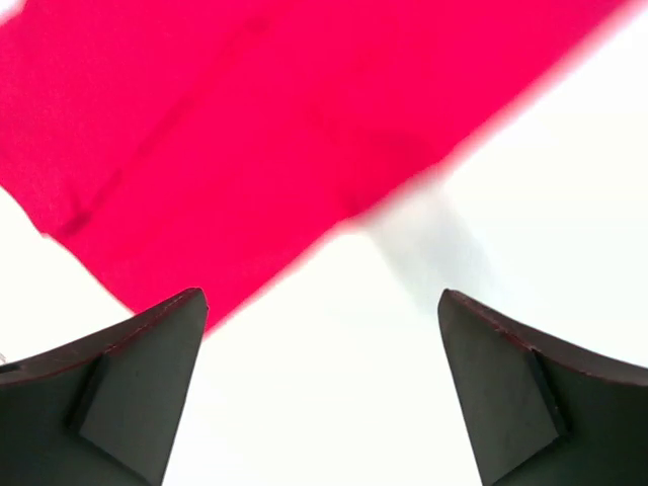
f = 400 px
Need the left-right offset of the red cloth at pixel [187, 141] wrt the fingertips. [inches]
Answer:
left 3.5 inches
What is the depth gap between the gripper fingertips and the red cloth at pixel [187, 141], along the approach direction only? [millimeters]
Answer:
141 millimeters
